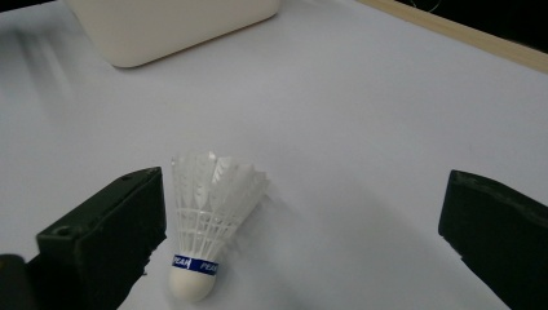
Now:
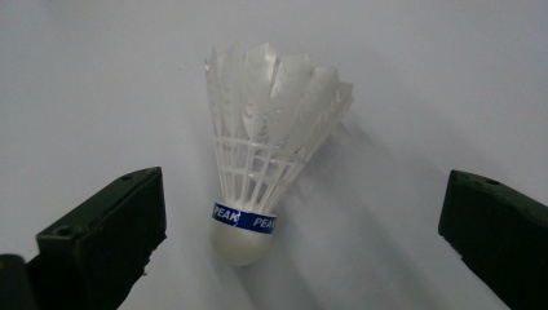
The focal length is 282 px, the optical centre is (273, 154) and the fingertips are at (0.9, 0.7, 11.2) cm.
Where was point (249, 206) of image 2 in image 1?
[198, 254]
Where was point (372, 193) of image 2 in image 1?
[289, 245]
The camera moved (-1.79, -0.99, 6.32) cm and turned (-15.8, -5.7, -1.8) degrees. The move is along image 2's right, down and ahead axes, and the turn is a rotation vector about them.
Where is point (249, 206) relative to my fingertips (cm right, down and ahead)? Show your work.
In image 1: (198, 254)
Lens distortion: small
With the camera's turn undone = (198, 254) rotated by (15.8, 5.7, 1.8) degrees = (229, 169)
Disparity in y = 169 - 206 = -37 px
Pixels from centre = 169 - 154 = 15 px
Depth = (focal length * move down - pixels from centre * move ahead) / disparity = (282 * (-0.99) - 15 * 6.32) / (-37) = (-279.18 - 94.8) / (-37) = -373.98 / (-37) = 10.1 cm
Right of the camera = (x - centre x) * depth / focal length = (249 - 273) * 10.1 / 282 = -0.9 cm
Down from the camera = (y - centre y) * depth / focal length = (206 - 154) * 10.1 / 282 = 1.9 cm
From the fingertips = (right, down, depth) - fingertips = (-0.9, 1.9, 10.1) - (0.9, 0.7, 11.2) = (-1.8, 1.2, -1.1) cm
Is that point where the fingertips would close? yes
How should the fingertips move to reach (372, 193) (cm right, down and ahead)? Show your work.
In image 1: (289, 245)
Lens distortion: small
With the camera's turn undone = (289, 245) rotated by (15.8, 5.7, 1.8) degrees = (315, 166)
Disparity in x = 315 - 372 = -57 px
Pixels from centre = 315 - 273 = 42 px
Depth = (focal length * move right - pixels from centre * move ahead) / disparity = (282 * (-1.79) - 42 * 6.32) / (-57) = (-504.78 - 265.44) / (-57) = -770.22 / (-57) = 13.5 cm
Right of the camera = (x - centre x) * depth / focal length = (372 - 273) * 13.5 / 282 = 4.7 cm
Down from the camera = (y - centre y) * depth / focal length = (193 - 154) * 13.5 / 282 = 1.9 cm
From the fingertips = (right, down, depth) - fingertips = (4.7, 1.9, 13.5) - (0.9, 0.7, 11.2) = (3.8, 1.2, 2.3) cm
Is that point where the fingertips would close? no
